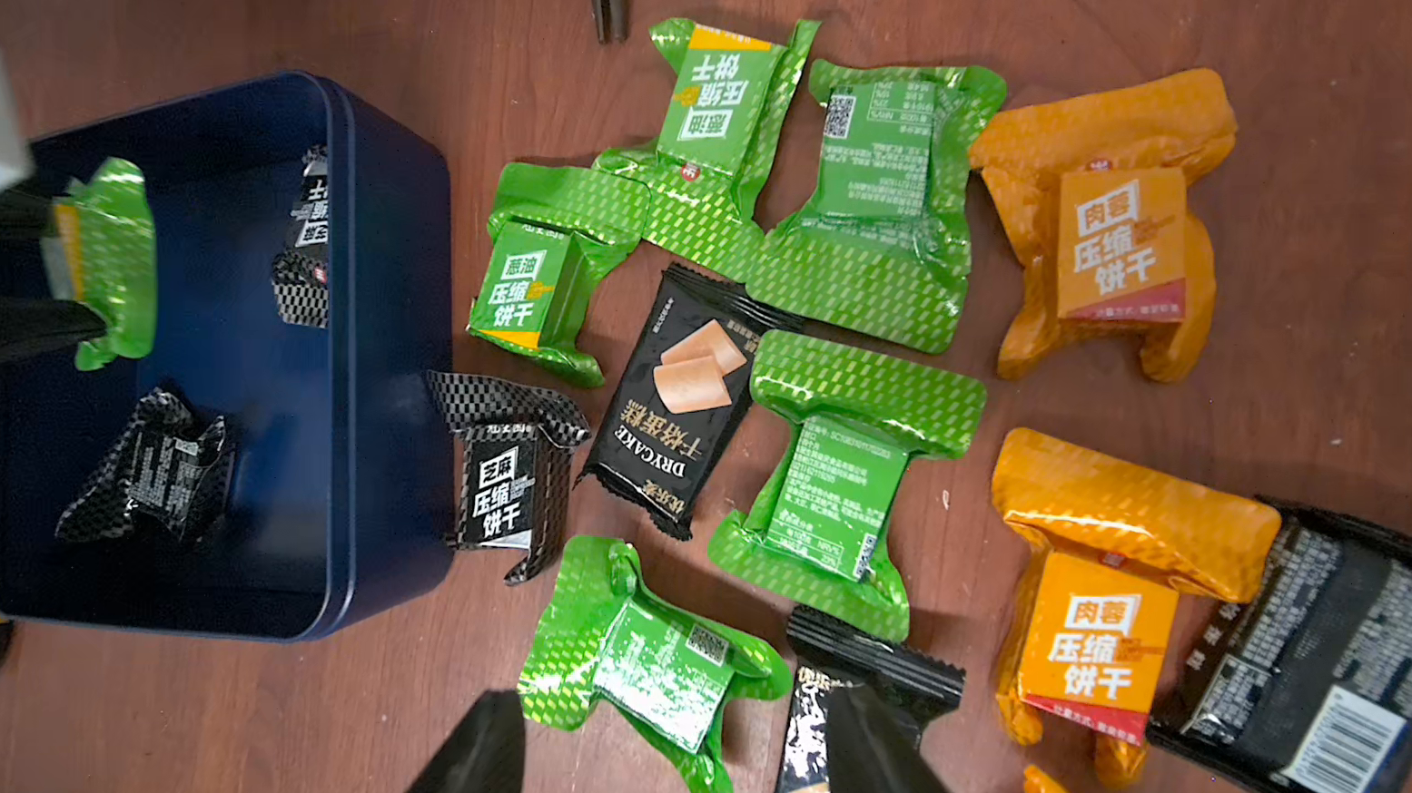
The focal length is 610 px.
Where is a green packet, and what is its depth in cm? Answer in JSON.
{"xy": [873, 410], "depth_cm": 19.2}
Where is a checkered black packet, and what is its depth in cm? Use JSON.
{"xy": [522, 429], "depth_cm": 22.2}
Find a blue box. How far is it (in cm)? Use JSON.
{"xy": [353, 478], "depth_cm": 20.2}
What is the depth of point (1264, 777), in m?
0.163
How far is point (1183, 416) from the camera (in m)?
0.180
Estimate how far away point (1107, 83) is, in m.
0.190
